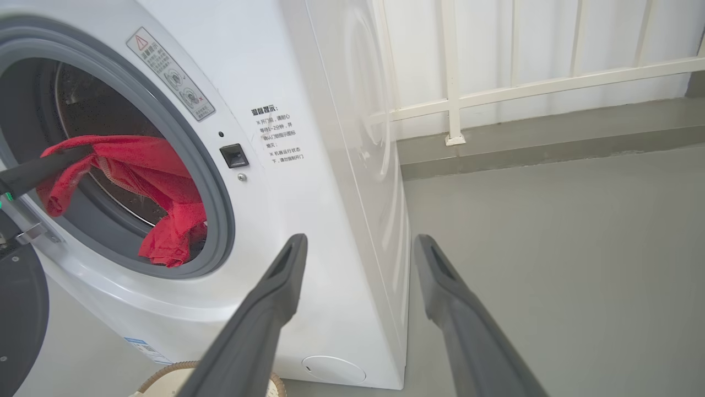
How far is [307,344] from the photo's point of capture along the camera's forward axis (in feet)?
1.262

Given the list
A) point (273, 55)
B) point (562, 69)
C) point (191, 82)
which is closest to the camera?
point (273, 55)

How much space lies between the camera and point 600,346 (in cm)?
41.7

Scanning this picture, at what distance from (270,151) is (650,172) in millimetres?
1041

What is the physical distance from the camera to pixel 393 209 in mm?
488

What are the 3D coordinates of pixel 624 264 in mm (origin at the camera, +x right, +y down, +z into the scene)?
(559, 135, 523)

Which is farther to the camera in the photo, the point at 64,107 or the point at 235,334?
the point at 64,107

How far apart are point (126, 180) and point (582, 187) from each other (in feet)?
3.340

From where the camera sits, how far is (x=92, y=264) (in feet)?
1.374

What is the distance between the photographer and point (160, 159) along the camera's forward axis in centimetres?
29.8

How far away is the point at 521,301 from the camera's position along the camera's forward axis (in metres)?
0.519

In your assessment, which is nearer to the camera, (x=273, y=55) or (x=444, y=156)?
(x=273, y=55)

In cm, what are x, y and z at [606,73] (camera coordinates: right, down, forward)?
(77.4, -37.8, 77.1)

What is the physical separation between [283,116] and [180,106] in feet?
0.347

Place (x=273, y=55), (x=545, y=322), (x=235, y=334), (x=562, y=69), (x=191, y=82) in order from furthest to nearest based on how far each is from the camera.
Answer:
(x=562, y=69)
(x=545, y=322)
(x=191, y=82)
(x=273, y=55)
(x=235, y=334)

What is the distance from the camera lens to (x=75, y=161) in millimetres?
281

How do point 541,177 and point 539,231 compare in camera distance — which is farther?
point 541,177

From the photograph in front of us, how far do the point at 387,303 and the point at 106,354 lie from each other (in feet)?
2.555

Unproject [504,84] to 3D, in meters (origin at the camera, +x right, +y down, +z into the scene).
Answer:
(0.498, -0.370, 0.861)

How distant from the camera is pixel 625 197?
67.1cm

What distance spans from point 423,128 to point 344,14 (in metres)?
0.774

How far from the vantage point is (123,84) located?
0.740ft

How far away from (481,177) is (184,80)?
0.887m
